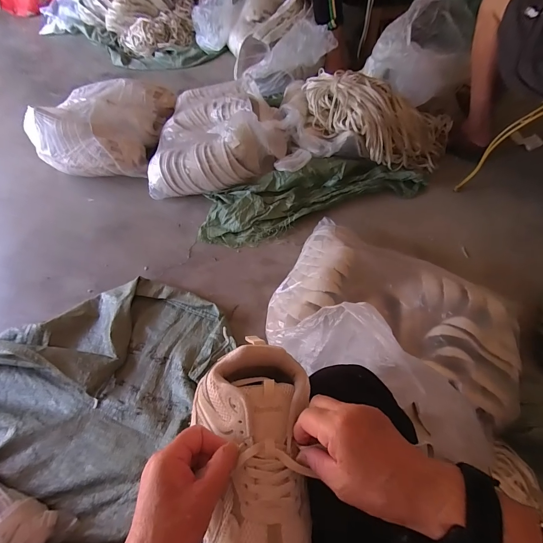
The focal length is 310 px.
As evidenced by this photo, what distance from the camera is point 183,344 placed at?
81.7 cm

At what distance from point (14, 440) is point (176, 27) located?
2044mm

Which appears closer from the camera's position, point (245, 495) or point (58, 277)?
point (245, 495)

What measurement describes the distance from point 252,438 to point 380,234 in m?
0.853

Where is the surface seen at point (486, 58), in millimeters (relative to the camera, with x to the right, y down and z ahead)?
(655, -649, 953)

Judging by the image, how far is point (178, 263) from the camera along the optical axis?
3.150 ft

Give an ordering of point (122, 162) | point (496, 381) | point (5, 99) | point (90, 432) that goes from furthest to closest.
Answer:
point (5, 99) → point (122, 162) → point (90, 432) → point (496, 381)

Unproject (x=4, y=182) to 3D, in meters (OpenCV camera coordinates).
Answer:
(-1.096, -0.363, 1.284)

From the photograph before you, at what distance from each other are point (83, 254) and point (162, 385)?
0.496 meters

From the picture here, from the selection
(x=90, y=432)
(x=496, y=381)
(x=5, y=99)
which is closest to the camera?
(x=496, y=381)

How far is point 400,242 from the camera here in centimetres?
100.7

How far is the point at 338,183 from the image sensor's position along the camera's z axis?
107.1cm

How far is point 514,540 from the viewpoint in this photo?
0.204 meters

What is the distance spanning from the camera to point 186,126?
1.109 m

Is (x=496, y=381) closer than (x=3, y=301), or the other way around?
(x=496, y=381)

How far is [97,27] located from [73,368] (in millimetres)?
2035

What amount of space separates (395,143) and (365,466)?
41.08 inches

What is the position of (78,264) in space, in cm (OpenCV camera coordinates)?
(-59.3, -2.1, 95.9)

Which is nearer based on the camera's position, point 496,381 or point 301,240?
point 496,381

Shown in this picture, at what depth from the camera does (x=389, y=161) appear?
1.063 m

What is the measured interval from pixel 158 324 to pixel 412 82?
1.203 m

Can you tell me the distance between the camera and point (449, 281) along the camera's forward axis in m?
0.691

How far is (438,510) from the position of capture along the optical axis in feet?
0.715
